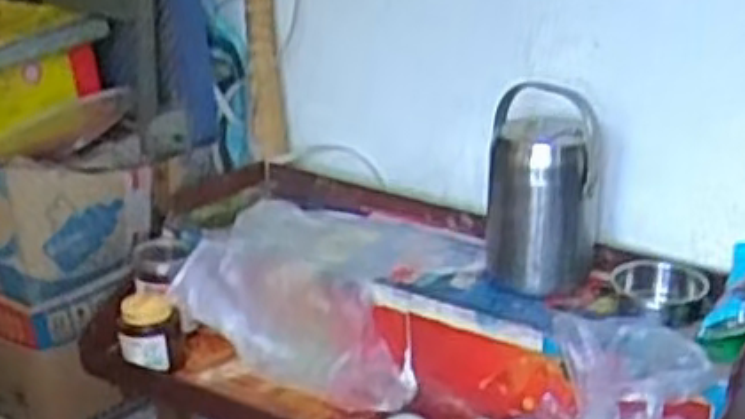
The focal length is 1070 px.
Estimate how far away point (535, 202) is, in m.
1.306
